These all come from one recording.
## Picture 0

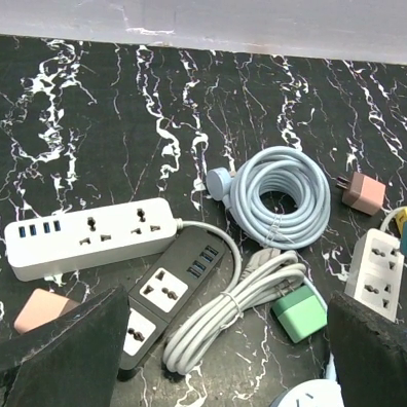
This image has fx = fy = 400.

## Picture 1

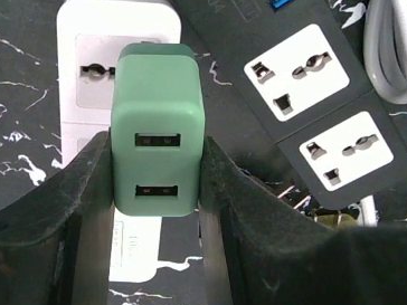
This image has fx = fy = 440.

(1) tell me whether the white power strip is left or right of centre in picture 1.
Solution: left
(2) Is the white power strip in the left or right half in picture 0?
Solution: left
